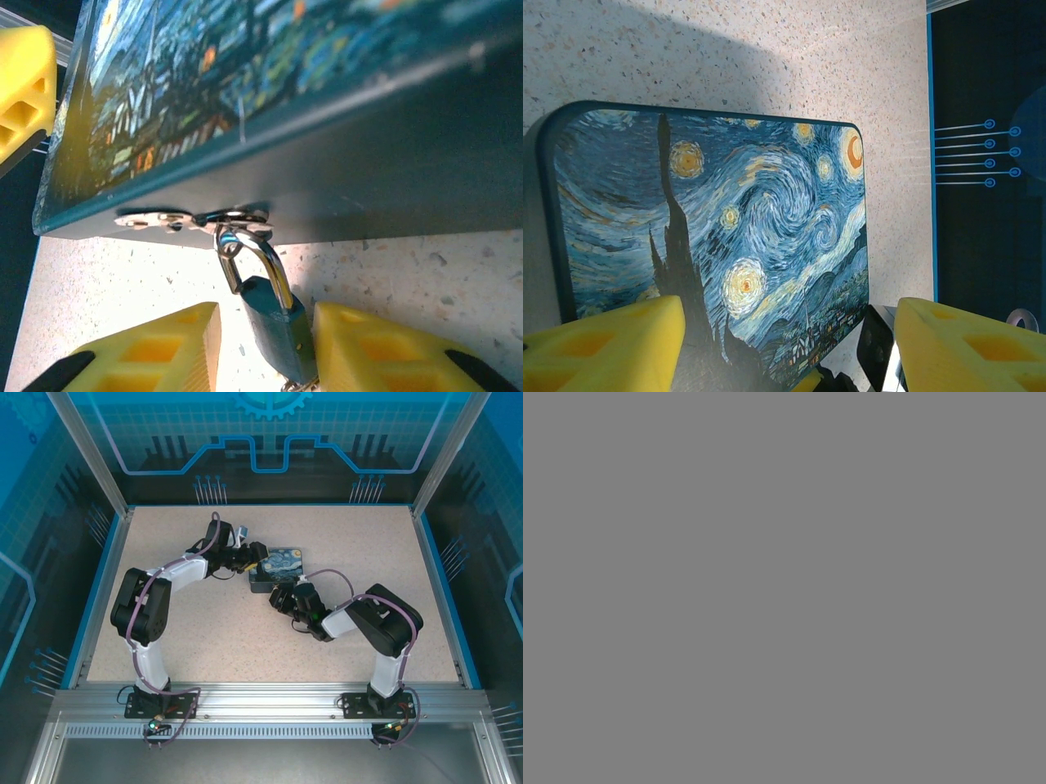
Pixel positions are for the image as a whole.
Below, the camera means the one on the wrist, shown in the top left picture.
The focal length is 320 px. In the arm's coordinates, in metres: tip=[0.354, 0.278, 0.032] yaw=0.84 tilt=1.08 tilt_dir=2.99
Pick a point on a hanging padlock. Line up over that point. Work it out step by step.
Hanging padlock: at (274, 322)
Going straight down, the gripper lands at: (267, 318)
Error right in the picture: about 0.006 m
Error up in the picture: about -0.002 m
Picture right, in the arm's axes = (cos(yaw), sin(yaw)) = (cos(0.84), sin(0.84)) = (0.667, 0.745)
Picture up, in the arm's axes = (-sin(yaw), cos(yaw)) = (-0.745, 0.667)
Move = error right * picture right + error up * picture up = 0.006 * (0.667, 0.745) + (-0.002) * (-0.745, 0.667) = (0.005, 0.003) m
Goal = tip + move = (0.354, 0.278) + (0.005, 0.003) = (0.359, 0.281) m
Length of the move = sqrt(0.005^2 + 0.003^2) = 0.006 m
Lined up already (within 0.02 m)? 0.006 < 0.02, so yes
